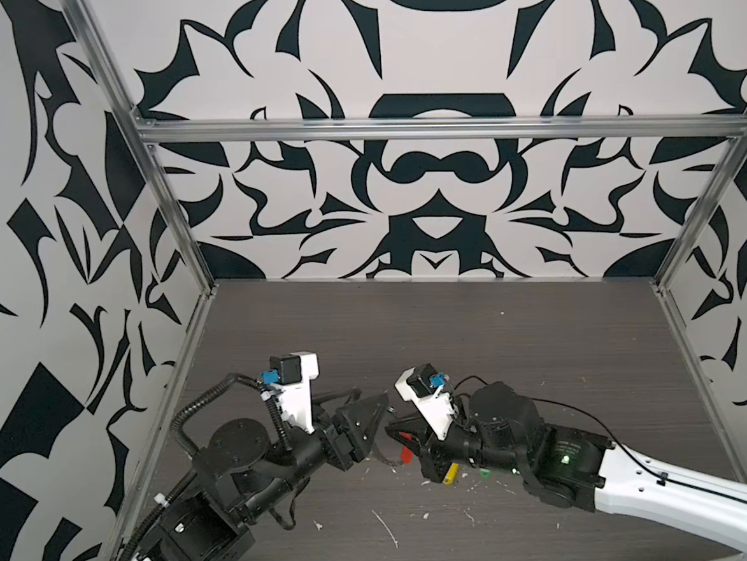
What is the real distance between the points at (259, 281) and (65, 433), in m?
0.593
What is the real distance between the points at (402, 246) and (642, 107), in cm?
58.2
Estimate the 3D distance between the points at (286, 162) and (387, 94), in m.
0.260
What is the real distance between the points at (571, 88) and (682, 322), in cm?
64.6
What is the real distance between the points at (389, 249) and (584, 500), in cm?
82.4
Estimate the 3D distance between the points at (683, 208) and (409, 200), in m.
0.634
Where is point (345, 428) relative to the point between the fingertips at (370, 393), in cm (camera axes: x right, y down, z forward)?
-2.4, 3.3, -6.3
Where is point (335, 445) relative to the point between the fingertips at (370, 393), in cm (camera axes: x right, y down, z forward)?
-3.1, 4.9, -8.9
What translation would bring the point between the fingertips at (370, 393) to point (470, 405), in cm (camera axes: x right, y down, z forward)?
12.0, 0.1, -10.3
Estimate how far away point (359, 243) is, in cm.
118.9
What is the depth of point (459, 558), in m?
0.820
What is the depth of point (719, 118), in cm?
96.0
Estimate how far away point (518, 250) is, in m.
1.211
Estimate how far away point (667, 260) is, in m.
1.222
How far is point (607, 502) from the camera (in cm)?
50.7
